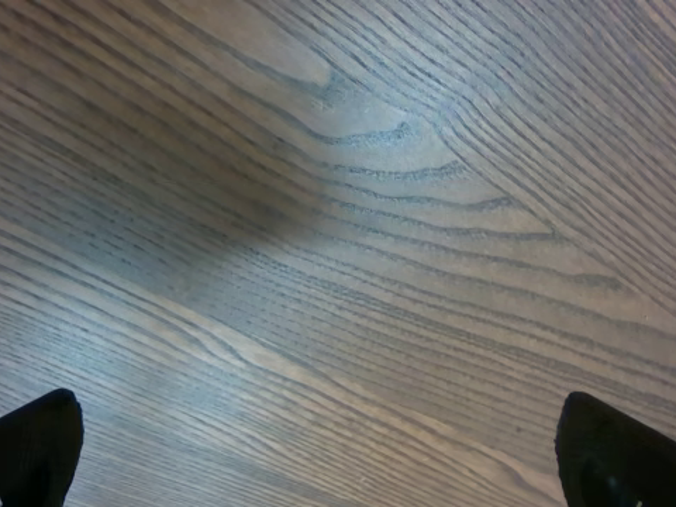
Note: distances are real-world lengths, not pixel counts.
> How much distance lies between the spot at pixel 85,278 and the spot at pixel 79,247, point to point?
around 1.5 centimetres
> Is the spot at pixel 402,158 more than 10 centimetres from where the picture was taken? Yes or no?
yes
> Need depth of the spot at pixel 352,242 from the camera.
around 21.3 centimetres
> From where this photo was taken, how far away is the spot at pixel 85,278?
around 19.6 centimetres
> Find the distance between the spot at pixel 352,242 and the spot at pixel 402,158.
around 4.4 centimetres
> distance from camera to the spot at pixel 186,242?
around 19.9 centimetres
